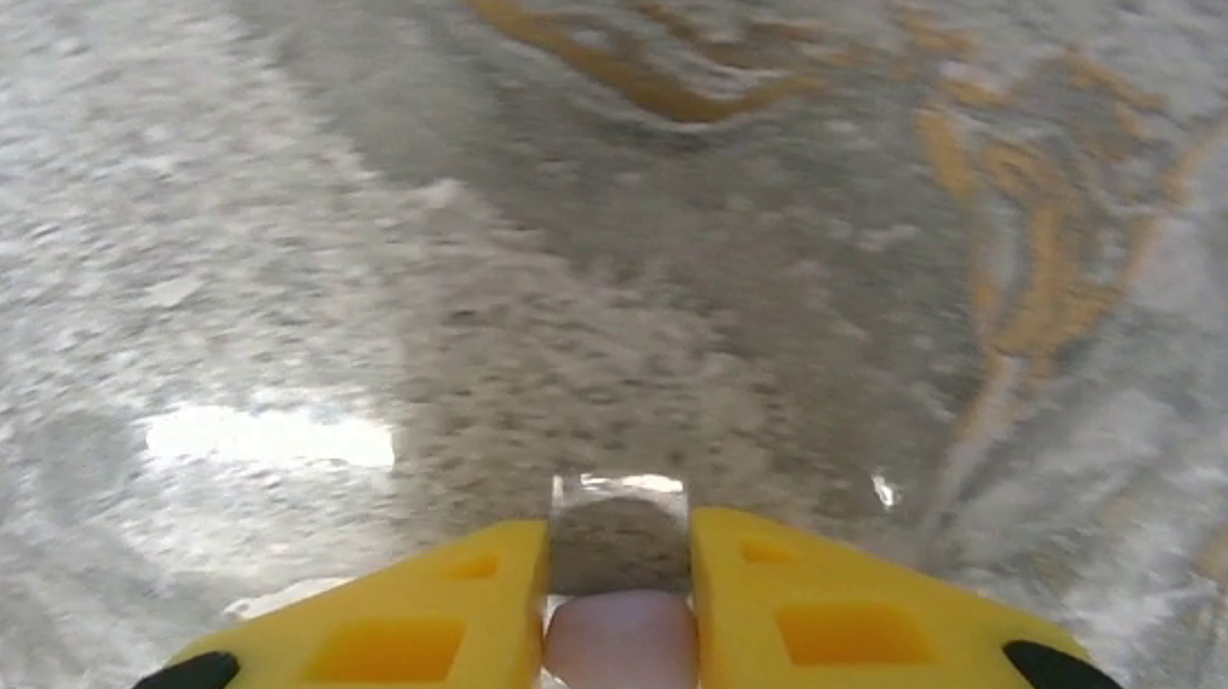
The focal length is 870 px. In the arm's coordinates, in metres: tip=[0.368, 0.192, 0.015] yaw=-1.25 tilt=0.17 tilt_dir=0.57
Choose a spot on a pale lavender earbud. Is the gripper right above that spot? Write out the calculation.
Pale lavender earbud: pixel (621, 652)
Where the gripper would land: (618, 547)
Gap right in the image ≈ 0.000 m
Gap up in the image ≈ -0.005 m
Image right, in the arm's axes = (cos(yaw), sin(yaw)) = (cos(-1.25), sin(-1.25)) = (0.315, -0.949)
Image up, in the arm's axes = (-sin(yaw), cos(yaw)) = (0.949, 0.315)
Move = gap right × image right + gap up × image up = 0.000 × (0.315, -0.949) + (-0.005) × (0.949, 0.315) = (-0.005, -0.002) m
Target = tip + move = (0.368, 0.192) + (-0.005, -0.002) = (0.363, 0.190) m
Distance to move = √((-0.005)² + (-0.002)²) = 0.005 m
Lined up (within 0.02 m)? 0.005 < 0.02, so yes
